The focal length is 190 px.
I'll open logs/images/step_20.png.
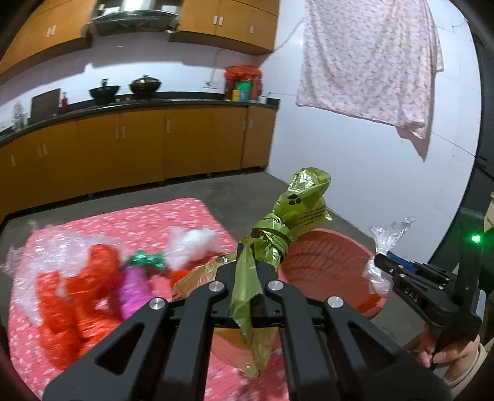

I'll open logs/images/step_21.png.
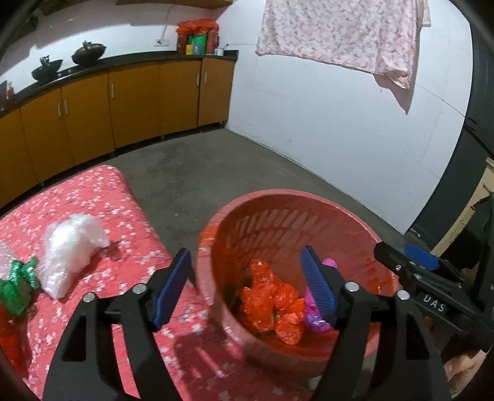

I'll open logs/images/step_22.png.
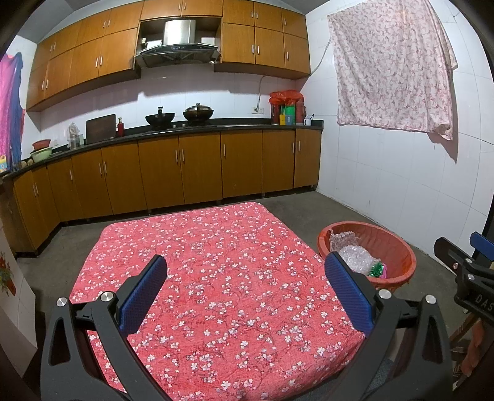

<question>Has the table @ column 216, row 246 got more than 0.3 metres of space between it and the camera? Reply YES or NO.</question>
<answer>YES</answer>
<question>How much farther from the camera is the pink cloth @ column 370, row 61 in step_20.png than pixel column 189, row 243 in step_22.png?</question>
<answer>0.46 metres</answer>
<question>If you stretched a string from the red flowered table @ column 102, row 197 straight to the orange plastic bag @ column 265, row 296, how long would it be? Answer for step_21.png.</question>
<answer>0.31 metres</answer>
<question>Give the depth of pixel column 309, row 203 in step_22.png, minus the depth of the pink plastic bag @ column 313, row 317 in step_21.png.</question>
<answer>1.61 metres</answer>
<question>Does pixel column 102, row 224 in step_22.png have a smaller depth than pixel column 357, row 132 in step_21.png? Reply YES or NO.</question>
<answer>NO</answer>
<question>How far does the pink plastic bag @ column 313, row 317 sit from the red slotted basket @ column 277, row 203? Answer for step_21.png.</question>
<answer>0.21 metres</answer>
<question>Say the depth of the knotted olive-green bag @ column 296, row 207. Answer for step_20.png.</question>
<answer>0.15 metres</answer>
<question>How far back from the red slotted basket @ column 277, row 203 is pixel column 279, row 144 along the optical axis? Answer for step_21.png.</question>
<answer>1.21 metres</answer>
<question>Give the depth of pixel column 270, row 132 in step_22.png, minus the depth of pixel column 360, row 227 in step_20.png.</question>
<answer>0.44 metres</answer>
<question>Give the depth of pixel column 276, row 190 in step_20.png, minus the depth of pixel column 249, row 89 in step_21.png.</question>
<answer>0.31 metres</answer>
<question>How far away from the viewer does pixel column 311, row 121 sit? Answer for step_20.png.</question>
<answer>1.52 metres</answer>
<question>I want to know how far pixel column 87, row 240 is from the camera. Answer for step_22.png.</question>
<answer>1.18 metres</answer>
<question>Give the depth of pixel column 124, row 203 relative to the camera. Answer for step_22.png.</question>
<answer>1.52 metres</answer>
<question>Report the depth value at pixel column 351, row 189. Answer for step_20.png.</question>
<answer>1.34 metres</answer>
